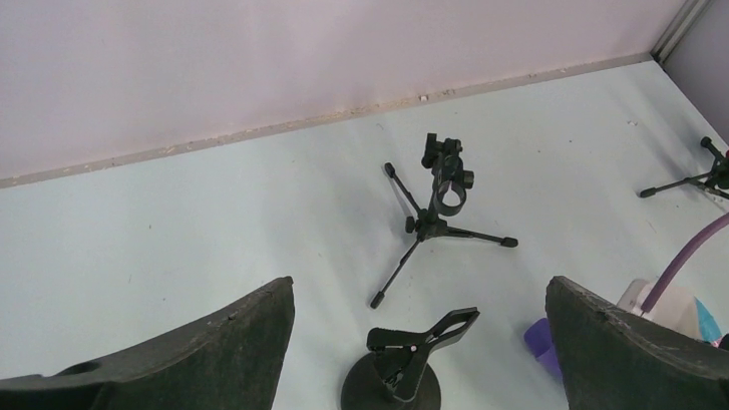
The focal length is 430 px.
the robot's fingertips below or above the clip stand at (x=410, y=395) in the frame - Above.
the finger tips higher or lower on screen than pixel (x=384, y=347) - Higher.
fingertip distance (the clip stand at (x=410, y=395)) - 6.1in.
